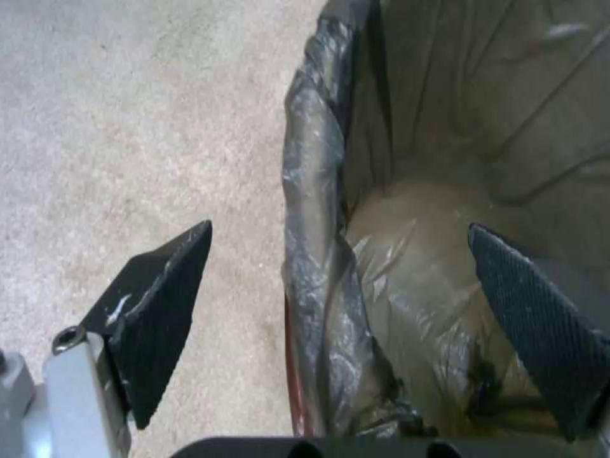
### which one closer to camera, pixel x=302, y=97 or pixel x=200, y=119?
pixel x=302, y=97

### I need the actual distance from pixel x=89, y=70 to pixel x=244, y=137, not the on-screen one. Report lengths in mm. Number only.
219

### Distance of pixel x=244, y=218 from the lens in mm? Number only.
369

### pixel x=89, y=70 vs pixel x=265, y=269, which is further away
pixel x=89, y=70

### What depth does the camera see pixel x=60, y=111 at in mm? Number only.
386

